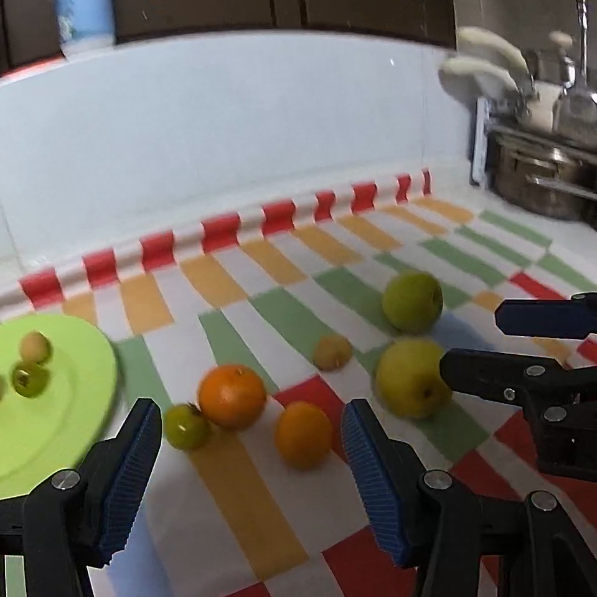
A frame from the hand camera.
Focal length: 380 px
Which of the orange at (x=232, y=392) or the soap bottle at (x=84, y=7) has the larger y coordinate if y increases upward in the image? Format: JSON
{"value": "the soap bottle"}

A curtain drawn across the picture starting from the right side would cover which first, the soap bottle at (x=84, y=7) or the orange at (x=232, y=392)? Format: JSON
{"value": "the orange"}

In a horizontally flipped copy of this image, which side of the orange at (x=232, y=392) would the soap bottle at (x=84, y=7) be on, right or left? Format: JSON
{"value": "right"}

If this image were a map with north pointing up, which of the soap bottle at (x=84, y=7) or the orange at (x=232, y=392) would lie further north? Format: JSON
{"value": "the soap bottle"}

